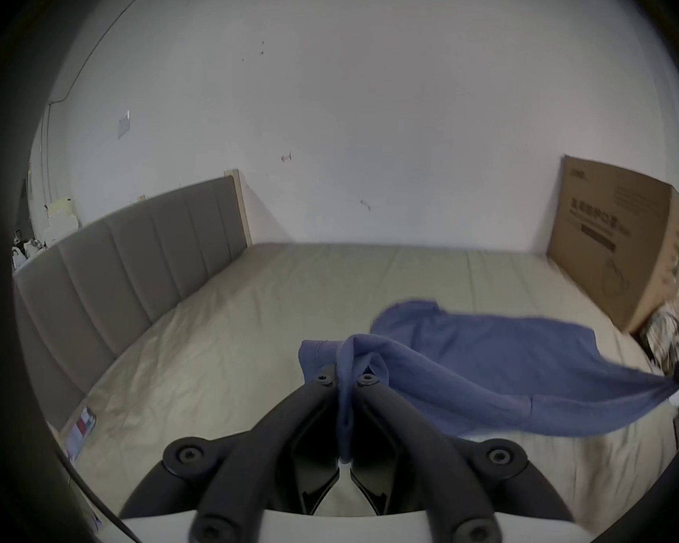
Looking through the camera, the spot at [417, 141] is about 719 millimeters away.
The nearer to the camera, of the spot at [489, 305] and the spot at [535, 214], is the spot at [489, 305].
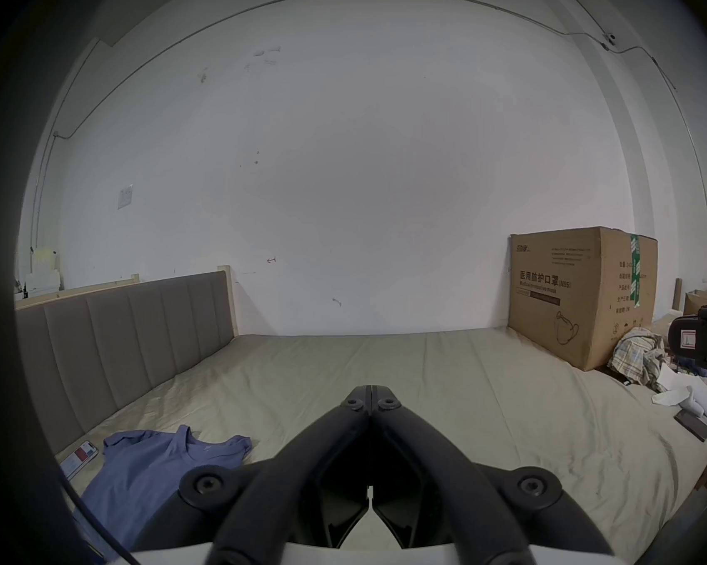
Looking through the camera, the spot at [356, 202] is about 1110 millimeters away.
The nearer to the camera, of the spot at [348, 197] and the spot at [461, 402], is the spot at [461, 402].
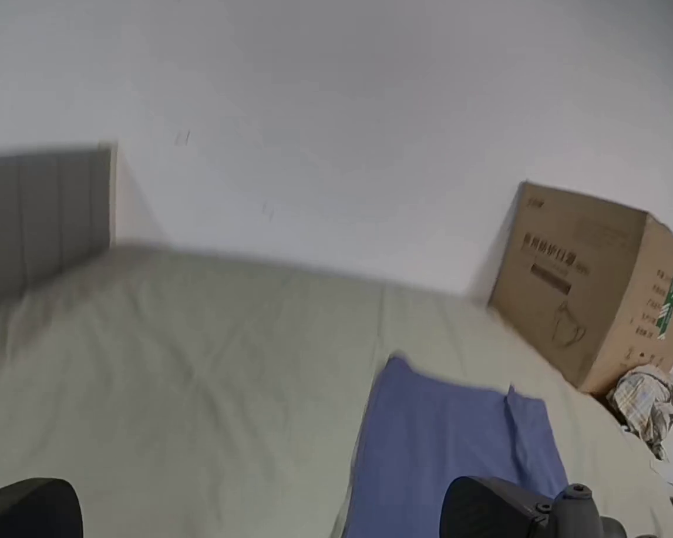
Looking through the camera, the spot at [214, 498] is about 283 millimeters away.
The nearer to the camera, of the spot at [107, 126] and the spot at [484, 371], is the spot at [484, 371].
